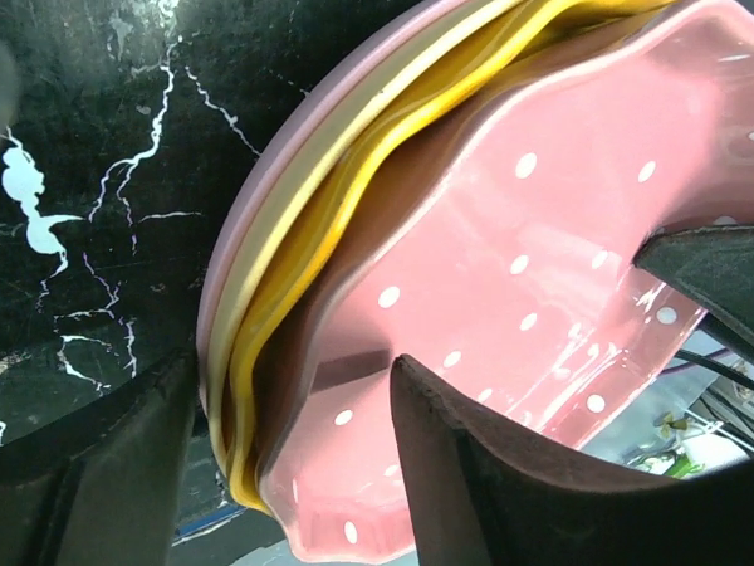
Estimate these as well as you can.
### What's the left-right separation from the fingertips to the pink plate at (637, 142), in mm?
My estimate is 93 millimeters to the right.

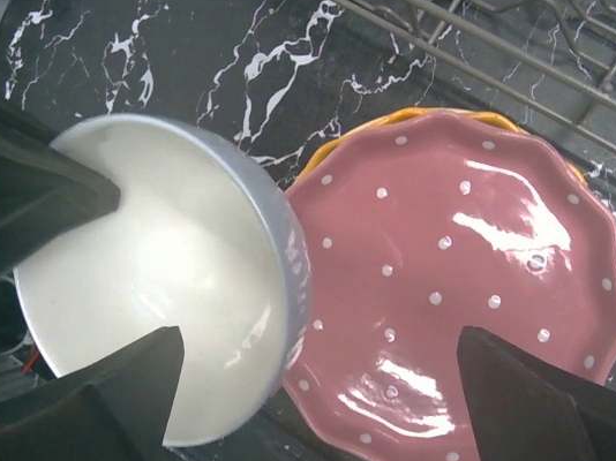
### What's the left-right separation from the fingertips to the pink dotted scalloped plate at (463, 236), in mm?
My estimate is 79 millimeters to the right.

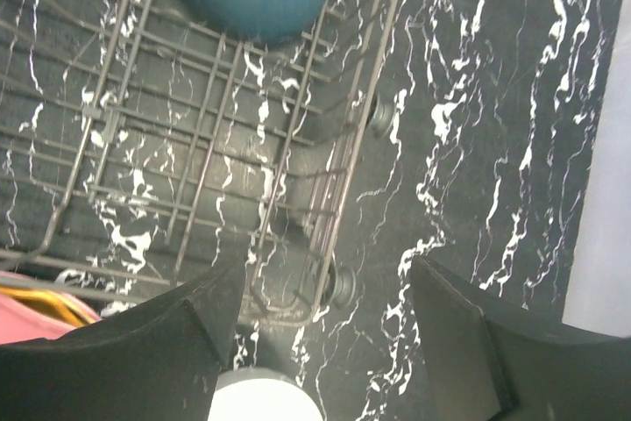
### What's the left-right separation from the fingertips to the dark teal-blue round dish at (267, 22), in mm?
My estimate is 43 millimeters to the left.

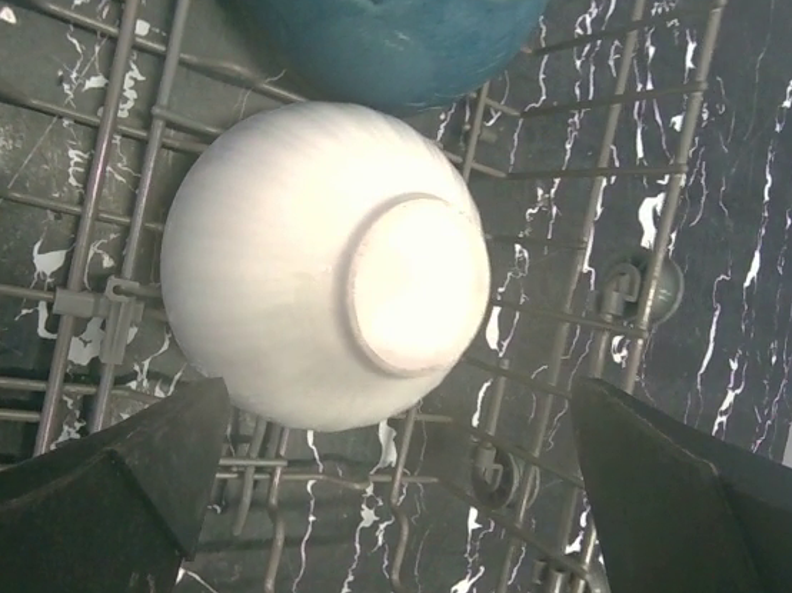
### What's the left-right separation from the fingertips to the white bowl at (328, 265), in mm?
My estimate is 19 millimeters to the left.

